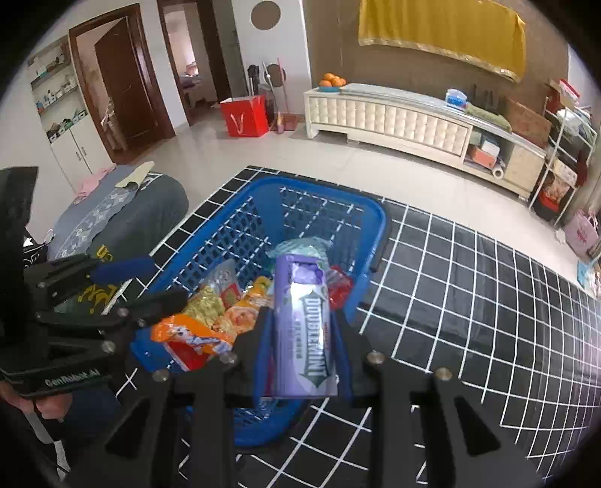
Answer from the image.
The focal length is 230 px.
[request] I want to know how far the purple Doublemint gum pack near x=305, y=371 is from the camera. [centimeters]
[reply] From where the picture was taken, the purple Doublemint gum pack near x=305, y=371 is about 9.1 centimeters away.
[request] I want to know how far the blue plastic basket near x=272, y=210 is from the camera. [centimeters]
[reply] From where the picture was taken, the blue plastic basket near x=272, y=210 is about 29.3 centimeters away.
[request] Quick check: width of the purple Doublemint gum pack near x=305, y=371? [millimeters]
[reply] The estimated width of the purple Doublemint gum pack near x=305, y=371 is 25 millimeters.
